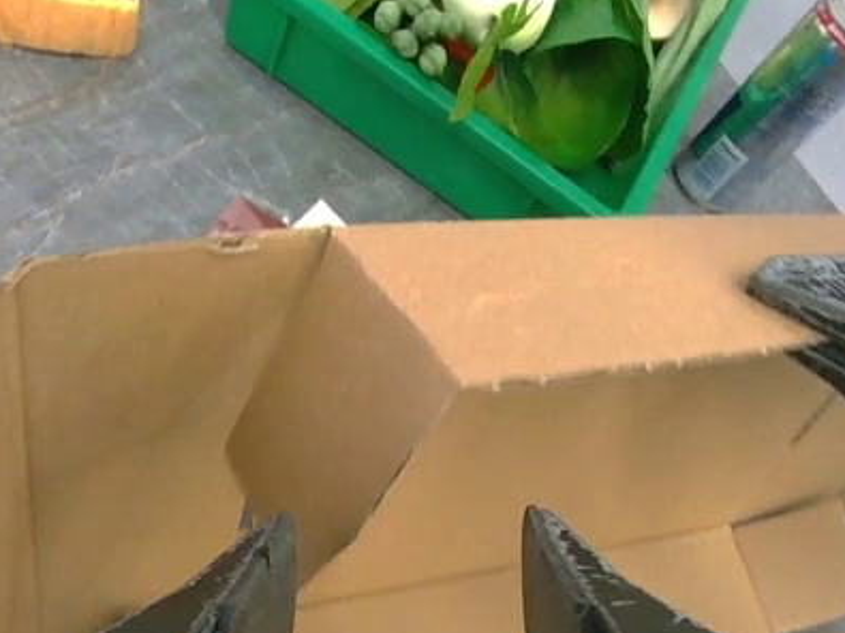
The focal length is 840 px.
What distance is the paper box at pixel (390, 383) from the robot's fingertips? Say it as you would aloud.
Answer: one inch
